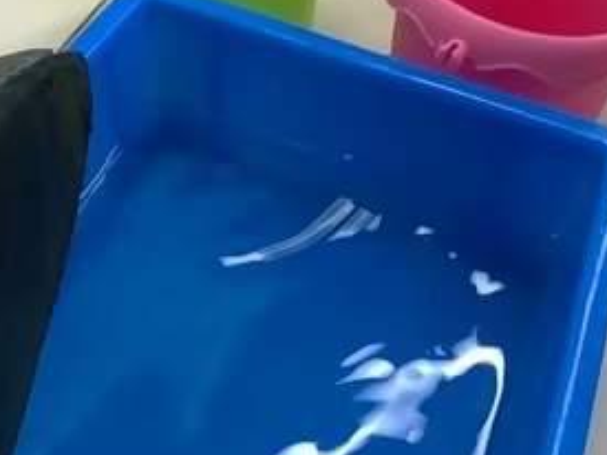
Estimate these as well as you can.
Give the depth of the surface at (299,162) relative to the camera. 0.33 meters or so.
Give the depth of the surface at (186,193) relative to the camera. 0.35 meters or so.
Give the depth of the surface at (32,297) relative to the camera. 0.08 meters or so.
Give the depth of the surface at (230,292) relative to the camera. 0.32 meters or so.
